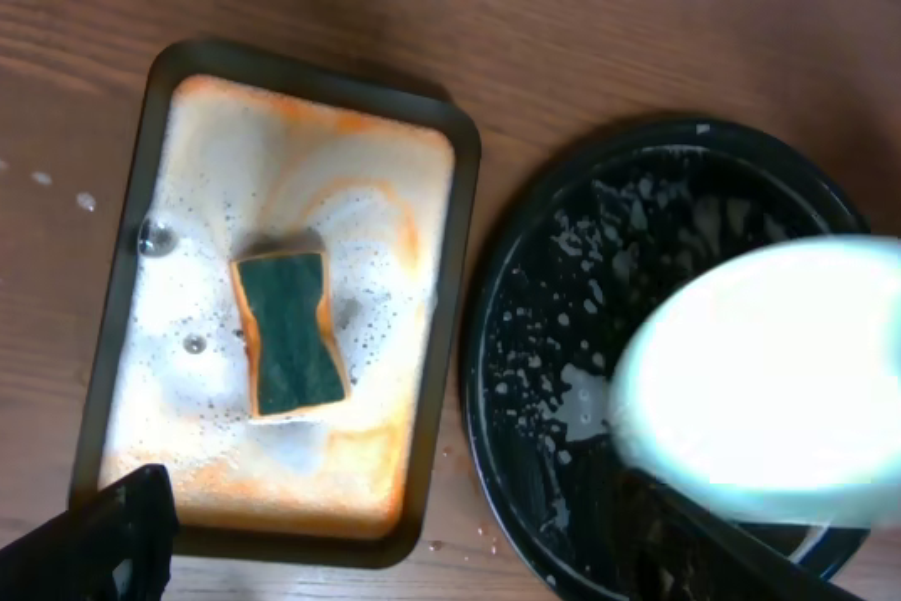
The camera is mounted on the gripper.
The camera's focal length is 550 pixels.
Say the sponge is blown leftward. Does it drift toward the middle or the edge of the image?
the edge

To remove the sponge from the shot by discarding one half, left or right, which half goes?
left

